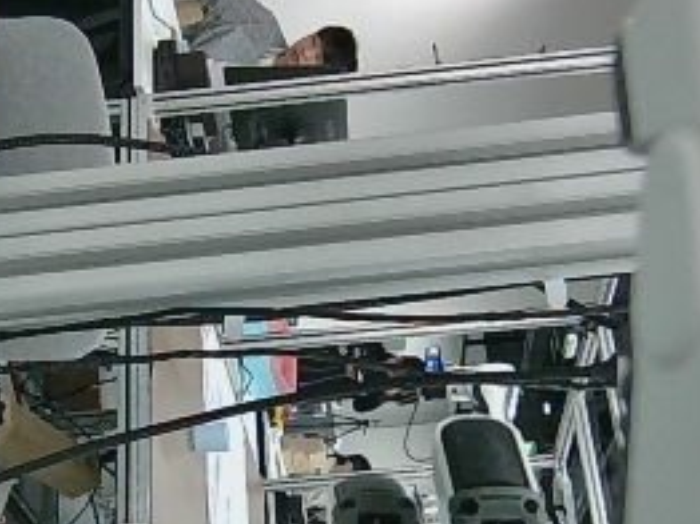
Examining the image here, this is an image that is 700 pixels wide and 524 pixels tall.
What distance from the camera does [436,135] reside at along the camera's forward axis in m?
0.513

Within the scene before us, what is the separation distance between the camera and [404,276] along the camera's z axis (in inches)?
19.73

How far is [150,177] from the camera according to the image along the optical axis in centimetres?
51.2

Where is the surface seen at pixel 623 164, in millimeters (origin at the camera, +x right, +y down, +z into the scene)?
(107, -38, 502)

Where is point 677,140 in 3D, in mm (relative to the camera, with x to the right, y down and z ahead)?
(21, -8, 84)

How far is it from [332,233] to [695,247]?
1.380 feet

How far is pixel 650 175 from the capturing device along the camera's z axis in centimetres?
8.6

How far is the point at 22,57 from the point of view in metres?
1.532

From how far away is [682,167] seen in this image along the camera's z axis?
0.271 feet

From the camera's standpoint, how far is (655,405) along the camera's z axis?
0.079m

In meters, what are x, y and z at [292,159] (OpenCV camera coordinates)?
(-0.024, -0.042, 0.513)

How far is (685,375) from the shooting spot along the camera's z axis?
0.078m

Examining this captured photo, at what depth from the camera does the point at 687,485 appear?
7.5 cm
